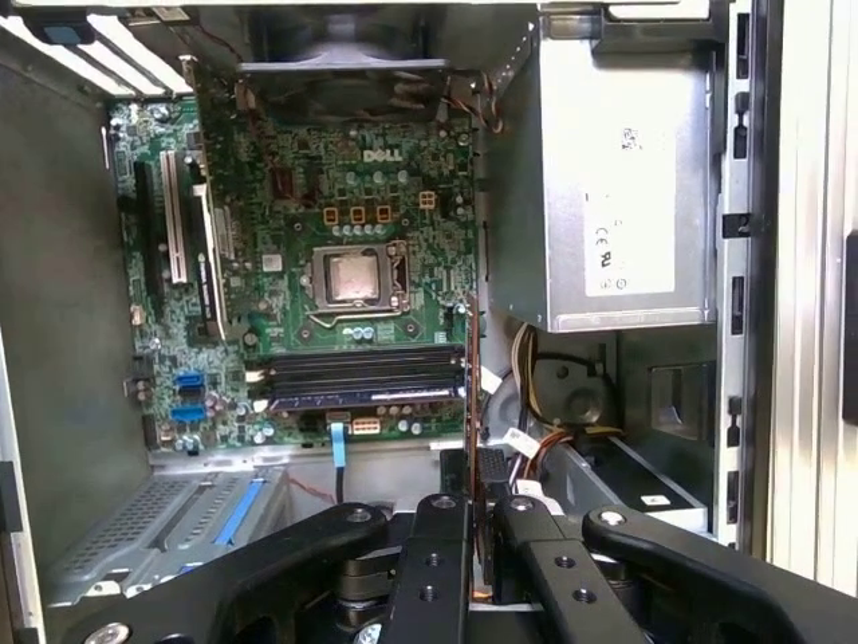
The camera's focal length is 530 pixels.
Whats the length of the CPU socket
I need it in inches. Answer in JSON. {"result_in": 2.7}
Could a parallel gripper set to 0.91 inches close around the CPU socket? Answer in JSON. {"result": false}
